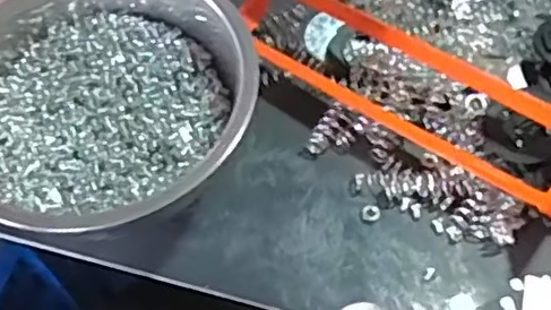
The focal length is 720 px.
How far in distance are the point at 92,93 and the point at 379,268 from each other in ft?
0.69

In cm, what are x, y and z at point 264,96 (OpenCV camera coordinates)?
(-0.8, -3.9, 47.8)

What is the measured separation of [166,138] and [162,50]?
0.06m

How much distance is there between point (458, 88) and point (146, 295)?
0.828ft

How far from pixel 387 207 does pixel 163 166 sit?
5.40 inches

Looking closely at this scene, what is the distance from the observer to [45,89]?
450 millimetres

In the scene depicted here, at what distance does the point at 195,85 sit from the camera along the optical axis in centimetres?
44.9

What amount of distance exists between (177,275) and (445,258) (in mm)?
157

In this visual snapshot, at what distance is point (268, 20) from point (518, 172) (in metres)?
0.20

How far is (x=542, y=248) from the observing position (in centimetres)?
42.6

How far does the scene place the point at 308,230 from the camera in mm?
431

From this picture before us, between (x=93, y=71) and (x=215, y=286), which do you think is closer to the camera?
(x=215, y=286)

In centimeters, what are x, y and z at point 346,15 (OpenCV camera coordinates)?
(4.5, -8.9, 46.2)

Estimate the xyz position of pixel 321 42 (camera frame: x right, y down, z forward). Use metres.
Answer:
(0.032, -0.078, 0.498)

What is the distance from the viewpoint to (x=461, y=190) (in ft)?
1.42

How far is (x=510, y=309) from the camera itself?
1.322 feet

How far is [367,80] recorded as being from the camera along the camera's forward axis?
47.2 centimetres

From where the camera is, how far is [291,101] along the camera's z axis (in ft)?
1.58

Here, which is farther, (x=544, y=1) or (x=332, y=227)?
(x=544, y=1)

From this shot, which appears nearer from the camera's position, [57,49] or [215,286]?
[215,286]

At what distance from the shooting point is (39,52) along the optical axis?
1.499ft
